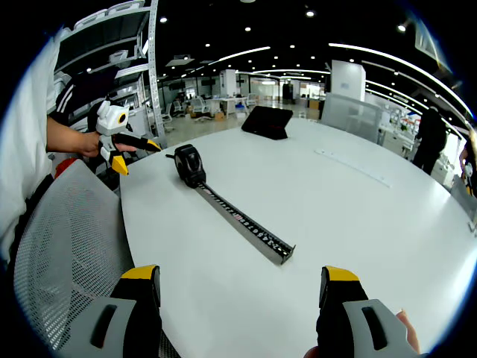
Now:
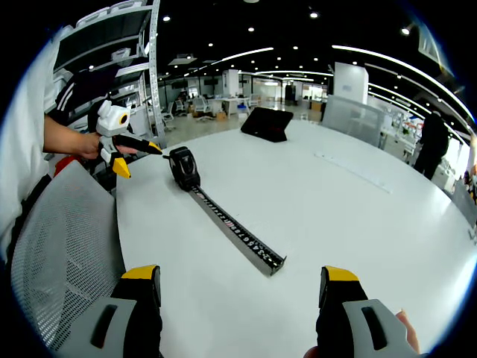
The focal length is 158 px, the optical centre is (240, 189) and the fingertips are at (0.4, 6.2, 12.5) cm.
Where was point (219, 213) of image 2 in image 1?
[227, 207]
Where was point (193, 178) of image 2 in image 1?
[199, 175]
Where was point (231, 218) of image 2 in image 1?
[239, 212]
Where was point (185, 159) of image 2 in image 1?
[192, 156]
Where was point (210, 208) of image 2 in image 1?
[218, 203]
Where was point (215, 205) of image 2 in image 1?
[223, 200]
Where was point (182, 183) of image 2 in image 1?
[188, 179]
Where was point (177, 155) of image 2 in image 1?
[183, 152]
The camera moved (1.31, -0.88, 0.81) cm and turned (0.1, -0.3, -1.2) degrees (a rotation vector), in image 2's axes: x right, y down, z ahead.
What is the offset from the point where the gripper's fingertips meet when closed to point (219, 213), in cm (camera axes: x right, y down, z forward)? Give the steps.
Match in image 1: (227, 207)
Lens distortion: small
With the camera's turn undone = (227, 207) rotated by (-0.1, 0.3, 1.2) degrees = (227, 207)
Shift in x = 227 − 219 = 8 px, too small to triangulate
Depth ≈ 26.0 cm
Right of the camera = (x − centre x) × depth / focal length = (219 − 240) × 26.0 / 158 = -3.5 cm
Down from the camera = (y − centre y) × depth / focal length = (213 − 189) × 26.0 / 158 = 3.9 cm
Offset = (right, down, depth) − fingertips = (-3.5, 3.9, 26.0) − (0.4, 6.2, 12.5) = (-3.9, -2.3, 13.5) cm
Between the fingers? no
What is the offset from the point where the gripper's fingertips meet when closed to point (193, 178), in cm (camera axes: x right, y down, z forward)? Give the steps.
Match in image 1: (199, 175)
Lens distortion: small
With the camera's turn undone = (199, 175) rotated by (-0.1, 0.3, 1.2) degrees = (200, 174)
Shift in x = 200 − 193 = 7 px, too small to triangulate
Depth ≈ 32.6 cm
Right of the camera ≈ -10.1 cm
Down from the camera ≈ -2.4 cm
Offset = (right, down, depth) − fingertips = (-10.1, -2.4, 32.6) − (0.4, 6.2, 12.5) = (-10.5, -8.6, 20.1) cm
Between the fingers? no
